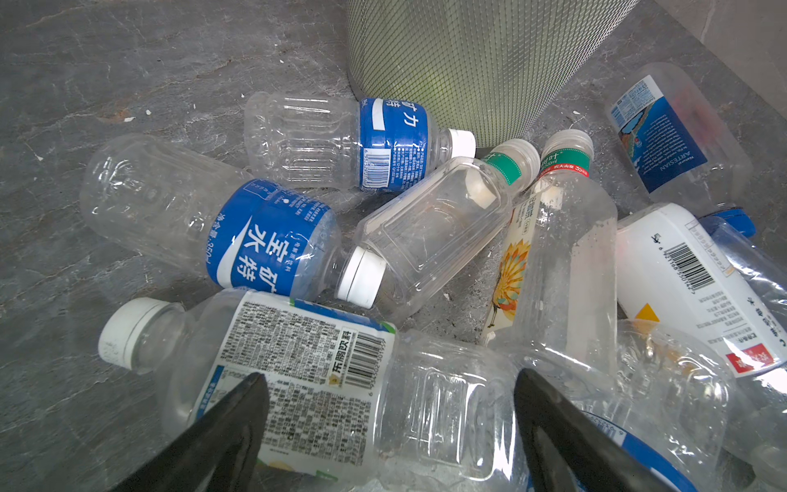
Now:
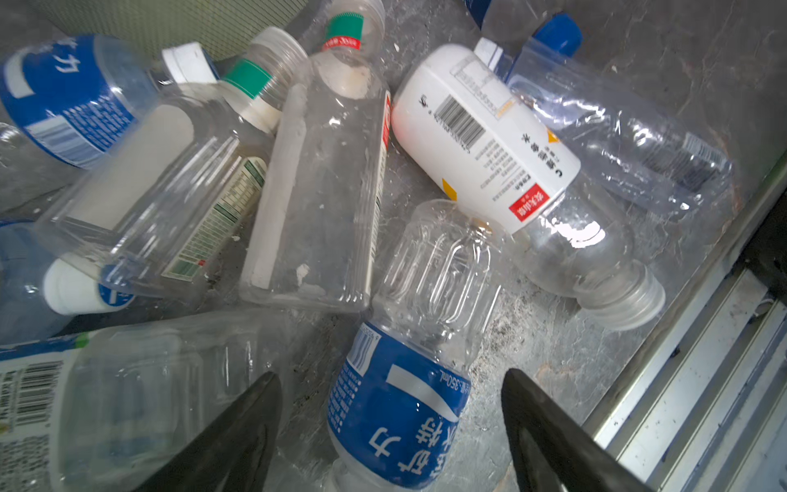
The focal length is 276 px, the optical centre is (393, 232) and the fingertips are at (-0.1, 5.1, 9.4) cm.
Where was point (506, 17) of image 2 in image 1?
[680, 192]
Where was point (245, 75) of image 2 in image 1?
[505, 166]
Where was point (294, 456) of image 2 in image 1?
out of view
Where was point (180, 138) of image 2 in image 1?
[478, 199]
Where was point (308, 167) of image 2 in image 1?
[568, 255]
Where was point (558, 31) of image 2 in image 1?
[736, 220]
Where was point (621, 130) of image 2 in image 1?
out of view
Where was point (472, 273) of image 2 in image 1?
[715, 407]
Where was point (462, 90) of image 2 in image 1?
[695, 243]
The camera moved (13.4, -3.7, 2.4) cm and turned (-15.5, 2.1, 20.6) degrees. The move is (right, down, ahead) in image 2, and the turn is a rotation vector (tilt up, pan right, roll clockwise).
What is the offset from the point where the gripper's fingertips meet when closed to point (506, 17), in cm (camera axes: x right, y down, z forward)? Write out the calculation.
In image 1: (680, 192)
Lens distortion: small
Without the rotation = (680, 192) rotated by (15.5, -2.1, -20.6) degrees = (647, 4)
Shift in x = 647 − 506 = 141 px
Pixels from centre = 647 − 393 = 254 px
Depth = (focal length × move right − pixels from centre × move ahead) ÷ shift = (276 × 13.4 − 254 × 2.4) ÷ 141 = (3698.4 − 609.6) ÷ 141 = 3088.8 ÷ 141 = 21.9 cm
Right of the camera ≈ 9.0 cm
Down from the camera ≈ -16.0 cm
Offset = (right, down, depth) − fingertips = (9.0, -16.0, 21.9) − (-0.1, 5.1, 9.4) = (9.1, -21.1, 12.5) cm
Would the fingertips close on that exact spot? no
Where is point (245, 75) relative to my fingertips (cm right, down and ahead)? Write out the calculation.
In image 1: (505, 166)
Lens distortion: small
Without the rotation = (505, 166) rotated by (15.5, -2.1, -20.6) degrees = (459, 43)
Shift in x = 459 − 245 = 214 px
Pixels from centre = 459 − 393 = 66 px
Depth = (focal length × move right − pixels from centre × move ahead) ÷ shift = (276 × 13.4 − 66 × 2.4) ÷ 214 = (3698.4 − 158.4) ÷ 214 = 3540 ÷ 214 = 16.5 cm
Right of the camera ≈ -8.9 cm
Down from the camera ≈ -8.8 cm
Offset = (right, down, depth) − fingertips = (-8.9, -8.8, 16.5) − (-0.1, 5.1, 9.4) = (-8.8, -13.9, 7.1) cm
Would the fingertips close on that exact spot? no
